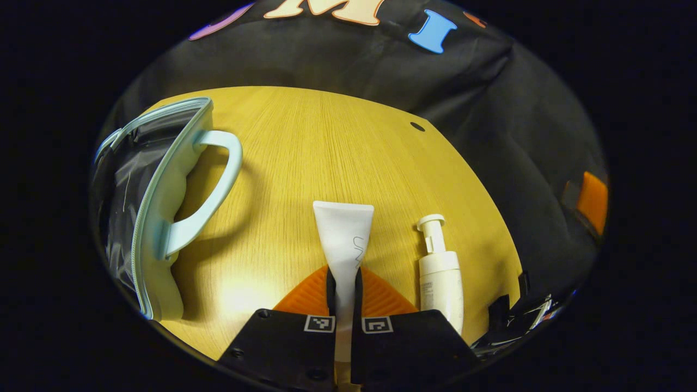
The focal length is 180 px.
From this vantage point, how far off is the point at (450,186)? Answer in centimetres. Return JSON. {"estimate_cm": 31.5}
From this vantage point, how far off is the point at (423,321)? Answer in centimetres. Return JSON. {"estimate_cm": 5.8}
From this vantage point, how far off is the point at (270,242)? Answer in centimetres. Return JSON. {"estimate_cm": 14.9}
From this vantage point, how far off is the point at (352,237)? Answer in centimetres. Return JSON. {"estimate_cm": 13.8}
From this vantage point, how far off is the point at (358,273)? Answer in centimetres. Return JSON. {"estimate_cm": 12.2}
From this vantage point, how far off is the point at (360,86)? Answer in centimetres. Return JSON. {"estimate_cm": 45.7}
